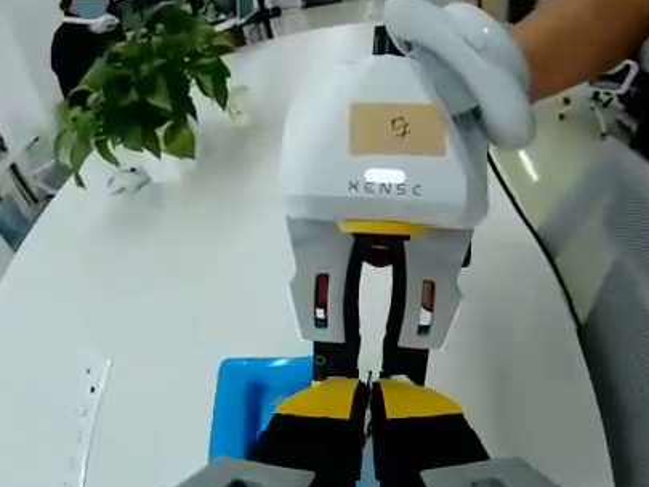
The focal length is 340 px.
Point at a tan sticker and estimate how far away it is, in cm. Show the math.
Location: (382, 128)
Opposite edges: (350, 128), (443, 128)
Apparent size = 443 - 350 = 93 px
True size: about 2.5 cm
Depth = focal length * true size / apparent size = 340 * 2.5 / 93 = 9.1 cm
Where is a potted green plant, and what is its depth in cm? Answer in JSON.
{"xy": [132, 104], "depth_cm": 42.6}
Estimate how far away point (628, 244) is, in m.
0.289
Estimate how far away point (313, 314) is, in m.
0.157
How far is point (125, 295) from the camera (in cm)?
40.9
